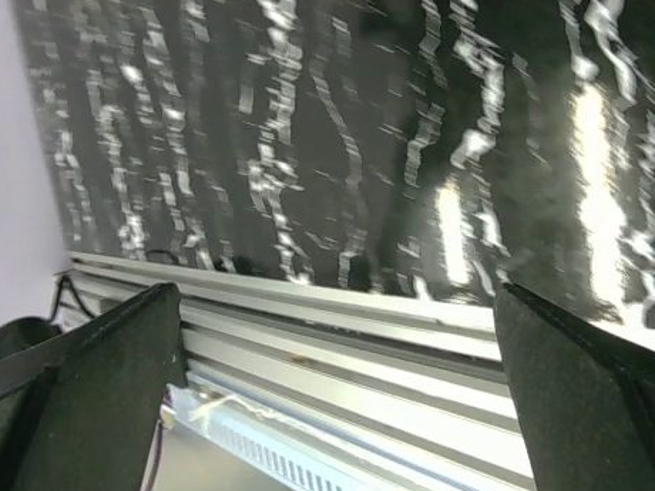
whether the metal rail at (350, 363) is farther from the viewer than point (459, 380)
yes

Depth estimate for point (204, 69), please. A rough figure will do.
16 inches

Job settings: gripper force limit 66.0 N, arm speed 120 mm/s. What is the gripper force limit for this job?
66.0 N

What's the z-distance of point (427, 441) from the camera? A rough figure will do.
13 inches

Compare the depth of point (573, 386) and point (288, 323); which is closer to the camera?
point (573, 386)

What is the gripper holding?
Nothing

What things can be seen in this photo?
A shiny black surface with white streaks, pale metal rails, a clear bluish strip with dark marks, a dark cable and two dark gripper fingers.

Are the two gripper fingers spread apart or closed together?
Spread apart

